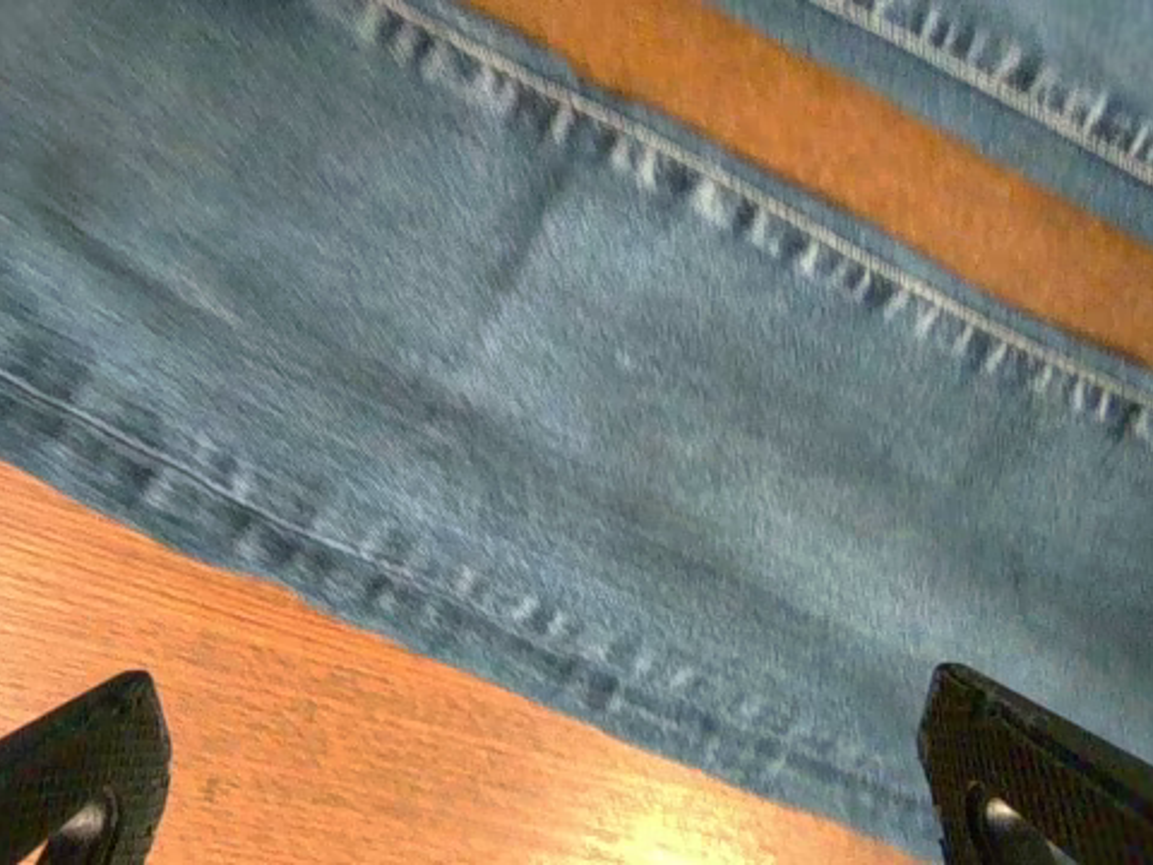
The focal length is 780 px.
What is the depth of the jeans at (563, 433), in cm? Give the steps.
True size: about 14.7 cm
Endpoints: (464, 667), (691, 134)
Size in pixels = sqrt((691 - 464)^2 + (667 - 134)^2) = 579 px
Depth = focal length * true size / size in pixels = 780 * 14.7 / 579 = 19.8 cm
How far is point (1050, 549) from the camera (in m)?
0.228
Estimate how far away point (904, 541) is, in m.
0.216
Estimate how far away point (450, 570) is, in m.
0.192
